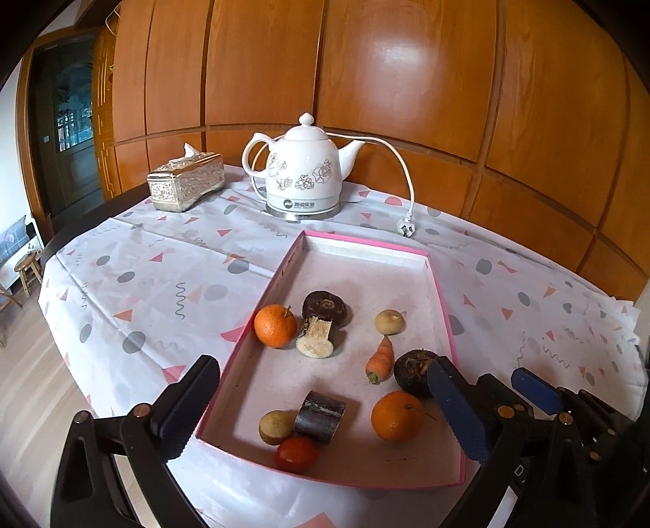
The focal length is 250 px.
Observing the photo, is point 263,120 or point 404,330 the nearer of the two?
point 404,330

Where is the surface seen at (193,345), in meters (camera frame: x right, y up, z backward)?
(-0.127, -0.061, -0.218)

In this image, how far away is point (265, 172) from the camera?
0.435 meters

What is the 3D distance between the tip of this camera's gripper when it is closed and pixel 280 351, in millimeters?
103

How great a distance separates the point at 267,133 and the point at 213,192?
20.6 centimetres

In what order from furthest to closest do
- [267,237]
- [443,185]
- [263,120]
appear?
[263,120] → [443,185] → [267,237]

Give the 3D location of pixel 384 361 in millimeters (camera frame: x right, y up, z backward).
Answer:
(52, -66, -200)

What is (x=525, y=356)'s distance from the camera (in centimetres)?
23.4

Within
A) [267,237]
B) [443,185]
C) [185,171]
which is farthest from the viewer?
[443,185]

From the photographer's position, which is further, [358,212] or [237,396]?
[358,212]

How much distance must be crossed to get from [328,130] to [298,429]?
570 mm

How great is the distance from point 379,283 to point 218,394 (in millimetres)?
228

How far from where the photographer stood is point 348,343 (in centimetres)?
23.5

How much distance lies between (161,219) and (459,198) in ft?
2.111

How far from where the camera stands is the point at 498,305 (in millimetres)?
309

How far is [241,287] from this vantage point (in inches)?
11.50

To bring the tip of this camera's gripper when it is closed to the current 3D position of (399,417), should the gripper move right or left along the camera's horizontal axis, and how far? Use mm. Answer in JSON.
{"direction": "right", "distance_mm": 52}

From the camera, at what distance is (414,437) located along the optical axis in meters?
0.148

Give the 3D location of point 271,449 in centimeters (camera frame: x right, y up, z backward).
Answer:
(-3.7, -12.1, -15.1)

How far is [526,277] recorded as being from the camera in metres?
0.342

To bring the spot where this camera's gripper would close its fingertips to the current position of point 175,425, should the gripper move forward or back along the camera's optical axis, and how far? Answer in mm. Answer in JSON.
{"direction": "back", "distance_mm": 67}

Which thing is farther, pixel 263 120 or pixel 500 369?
pixel 263 120

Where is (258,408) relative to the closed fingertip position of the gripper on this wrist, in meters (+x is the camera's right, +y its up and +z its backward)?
(-0.050, -0.065, -0.045)

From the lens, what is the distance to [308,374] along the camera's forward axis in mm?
205

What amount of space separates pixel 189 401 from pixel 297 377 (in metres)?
0.135

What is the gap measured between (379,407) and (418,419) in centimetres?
3.1

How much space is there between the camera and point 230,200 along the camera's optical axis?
508 millimetres
